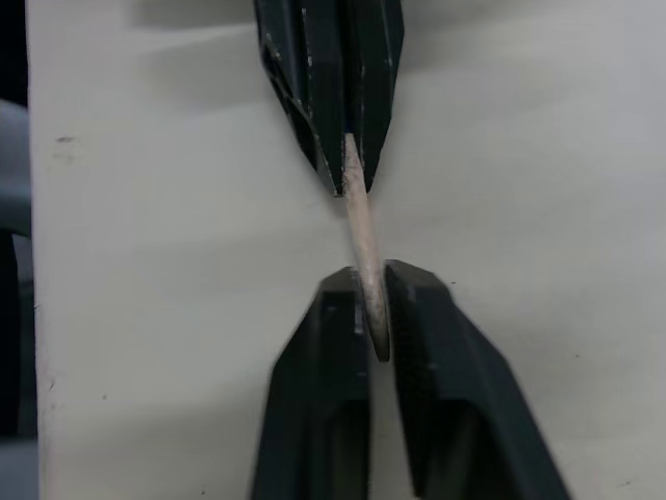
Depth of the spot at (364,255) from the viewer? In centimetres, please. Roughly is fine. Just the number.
9

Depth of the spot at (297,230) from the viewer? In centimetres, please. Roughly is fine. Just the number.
11

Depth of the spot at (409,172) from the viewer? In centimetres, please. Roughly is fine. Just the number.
11

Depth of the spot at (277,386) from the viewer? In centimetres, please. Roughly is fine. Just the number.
6

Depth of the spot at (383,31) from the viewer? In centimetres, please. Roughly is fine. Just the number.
9

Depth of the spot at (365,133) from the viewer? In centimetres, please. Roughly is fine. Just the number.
10

